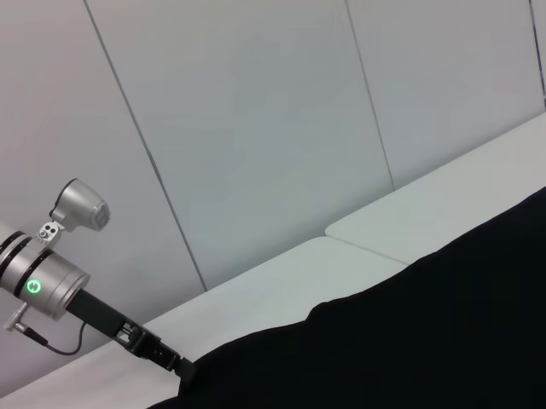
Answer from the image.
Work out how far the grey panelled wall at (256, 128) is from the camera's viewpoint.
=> Around 82.4 centimeters.
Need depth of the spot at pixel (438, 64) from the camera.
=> Around 94.6 centimeters.
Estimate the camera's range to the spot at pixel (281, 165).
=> Around 85.6 centimeters.
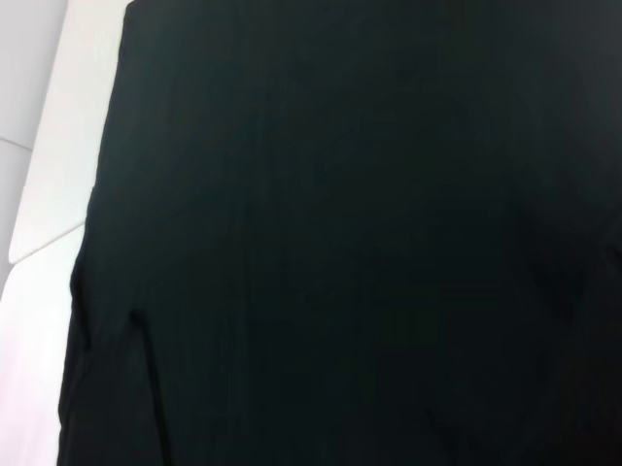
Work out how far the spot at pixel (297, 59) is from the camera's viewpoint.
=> Around 41.2 centimeters.
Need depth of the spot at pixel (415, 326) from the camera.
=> Around 27.3 centimeters.
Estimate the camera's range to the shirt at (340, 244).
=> Around 32.5 centimeters.
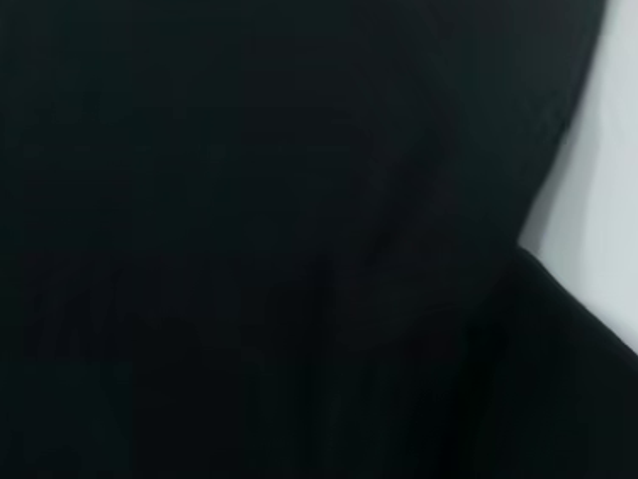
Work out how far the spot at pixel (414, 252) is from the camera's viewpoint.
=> Around 30.4 centimeters.
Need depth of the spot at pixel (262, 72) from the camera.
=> Around 36.7 centimeters.
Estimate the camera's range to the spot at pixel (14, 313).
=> Around 35.9 centimeters.
